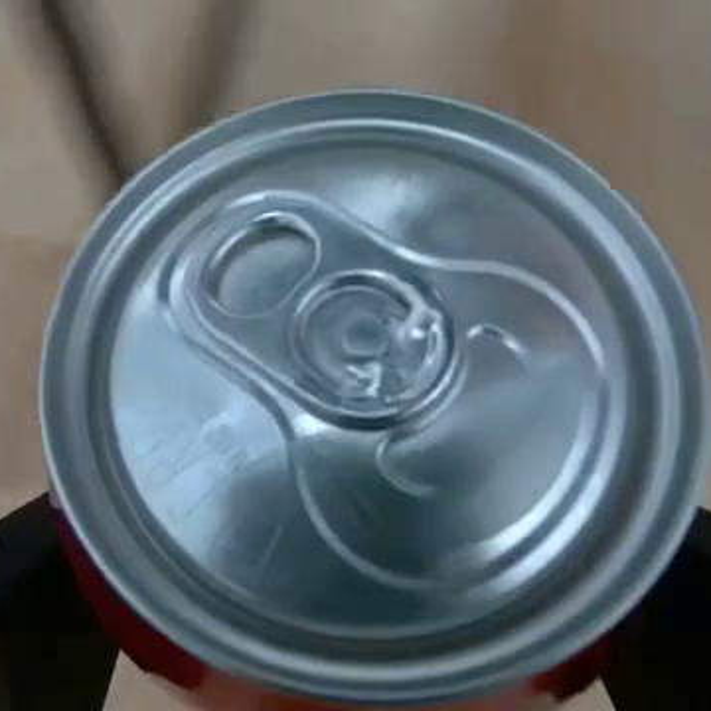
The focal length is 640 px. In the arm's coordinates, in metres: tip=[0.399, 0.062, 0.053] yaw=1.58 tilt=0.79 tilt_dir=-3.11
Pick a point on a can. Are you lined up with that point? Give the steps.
Can: pixel (376, 384)
Going straight down, the gripper lands at: (352, 466)
Offset right in the image ≈ -0.001 m
Offset up in the image ≈ -0.002 m
Image right, in the arm's axes = (cos(yaw), sin(yaw)) = (cos(1.58), sin(1.58)) = (-0.009, 1.000)
Image up, in the arm's axes = (-sin(yaw), cos(yaw)) = (-1.000, -0.009)
Move = offset right * image right + offset up * image up = -0.001 * (-0.009, 1.000) + (-0.002) * (-1.000, -0.009) = (0.002, -0.001) m
New position = tip + move = (0.399, 0.062) + (0.002, -0.001) = (0.401, 0.061) m
Distance to move = sqrt(0.002^2 + (-0.001)^2) = 0.002 m
Lined up (within 0.02 m)? 0.002 < 0.02, so yes
